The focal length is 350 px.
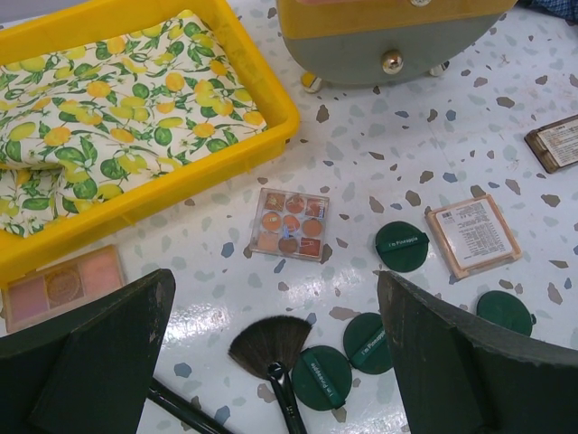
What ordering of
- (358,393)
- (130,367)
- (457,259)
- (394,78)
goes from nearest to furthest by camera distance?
(130,367) < (358,393) < (457,259) < (394,78)

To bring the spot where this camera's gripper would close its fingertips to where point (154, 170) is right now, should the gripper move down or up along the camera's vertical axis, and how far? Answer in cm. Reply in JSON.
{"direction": "up", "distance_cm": 7.1}

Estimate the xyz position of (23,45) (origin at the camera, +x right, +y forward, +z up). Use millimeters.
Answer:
(-289, 371, 185)

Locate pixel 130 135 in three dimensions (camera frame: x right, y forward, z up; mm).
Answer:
(-160, 340, 82)

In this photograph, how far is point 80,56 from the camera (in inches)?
15.50

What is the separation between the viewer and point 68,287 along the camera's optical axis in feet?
1.074

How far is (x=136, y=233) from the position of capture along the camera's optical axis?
1.152 ft

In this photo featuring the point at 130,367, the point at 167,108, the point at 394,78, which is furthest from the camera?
the point at 394,78

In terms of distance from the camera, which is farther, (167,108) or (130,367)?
(167,108)

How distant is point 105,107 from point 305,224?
231mm

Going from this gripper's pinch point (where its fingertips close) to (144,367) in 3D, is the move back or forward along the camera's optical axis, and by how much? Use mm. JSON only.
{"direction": "back", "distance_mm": 30}

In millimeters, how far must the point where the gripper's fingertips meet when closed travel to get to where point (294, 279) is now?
192

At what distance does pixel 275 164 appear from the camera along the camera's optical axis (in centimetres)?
38.0

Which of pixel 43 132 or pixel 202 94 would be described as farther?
pixel 202 94

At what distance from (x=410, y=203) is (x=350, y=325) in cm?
14.1

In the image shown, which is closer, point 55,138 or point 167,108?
point 55,138

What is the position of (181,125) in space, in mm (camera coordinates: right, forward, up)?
(-115, 357, 96)

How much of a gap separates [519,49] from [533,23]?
0.051 m

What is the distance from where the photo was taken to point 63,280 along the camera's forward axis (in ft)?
1.079

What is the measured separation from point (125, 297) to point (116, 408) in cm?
3.1

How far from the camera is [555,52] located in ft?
1.446

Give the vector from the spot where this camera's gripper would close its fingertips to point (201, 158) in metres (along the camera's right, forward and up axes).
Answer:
(-0.075, 0.165, 0.079)

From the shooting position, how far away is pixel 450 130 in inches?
15.69

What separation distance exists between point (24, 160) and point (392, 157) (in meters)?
0.353

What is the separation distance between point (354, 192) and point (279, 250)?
101 millimetres

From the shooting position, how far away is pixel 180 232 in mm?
352

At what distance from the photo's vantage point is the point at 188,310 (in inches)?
12.83
